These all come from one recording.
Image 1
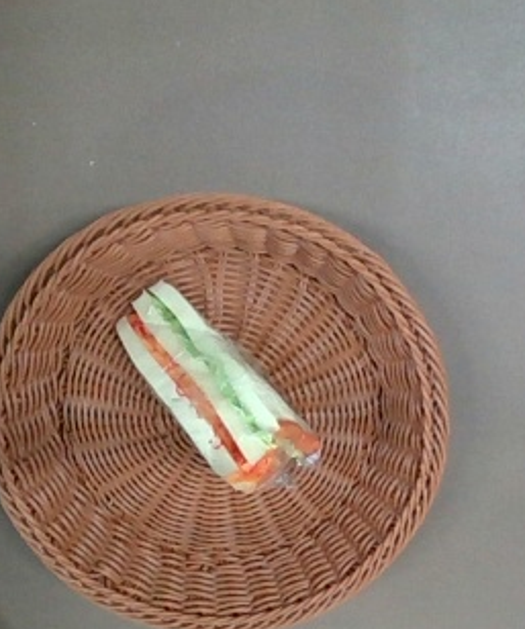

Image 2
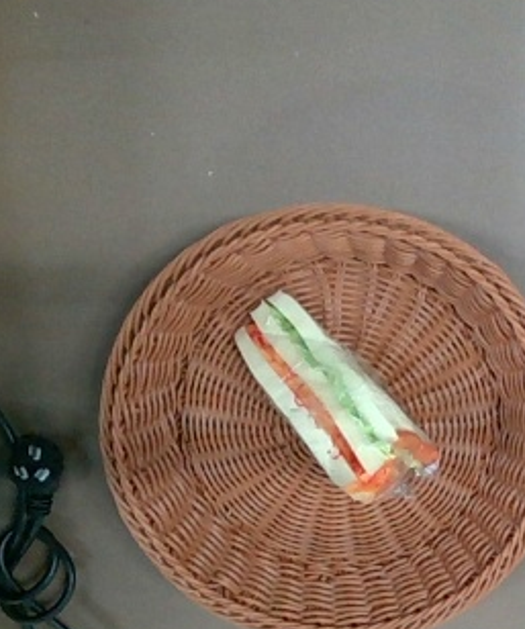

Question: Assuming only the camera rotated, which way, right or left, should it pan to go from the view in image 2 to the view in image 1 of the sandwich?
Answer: right

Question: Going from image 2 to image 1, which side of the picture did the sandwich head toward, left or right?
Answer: left

